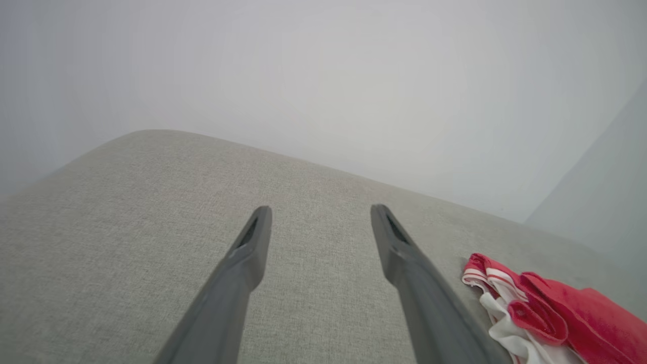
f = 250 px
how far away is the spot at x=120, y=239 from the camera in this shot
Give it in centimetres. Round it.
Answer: 22 centimetres
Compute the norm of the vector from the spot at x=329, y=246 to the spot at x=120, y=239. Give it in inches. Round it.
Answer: 8 inches
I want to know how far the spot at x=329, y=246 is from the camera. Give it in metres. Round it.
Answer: 0.28 metres
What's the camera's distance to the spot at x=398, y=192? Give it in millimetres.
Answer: 448 millimetres
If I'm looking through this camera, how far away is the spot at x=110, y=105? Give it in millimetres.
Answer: 575 millimetres
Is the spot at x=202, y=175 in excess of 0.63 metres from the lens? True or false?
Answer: False
